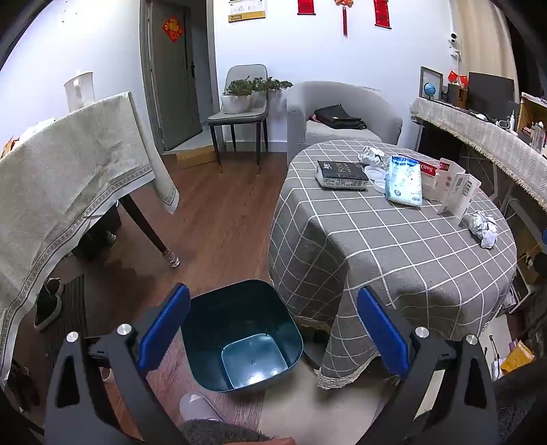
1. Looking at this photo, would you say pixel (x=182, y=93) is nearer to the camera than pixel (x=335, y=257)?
No
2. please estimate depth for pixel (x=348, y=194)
About 284 millimetres
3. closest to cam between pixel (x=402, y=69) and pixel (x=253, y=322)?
Pixel (x=253, y=322)
